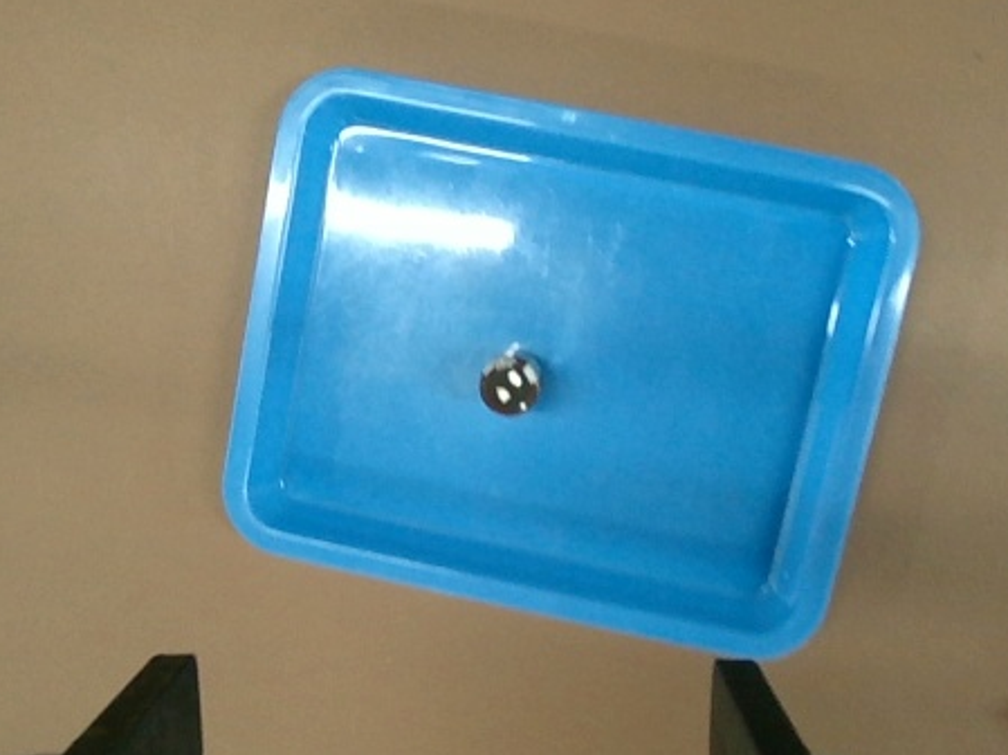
Width-wise, the blue tray at pixel (x=699, y=290) comes in at 34 centimetres.
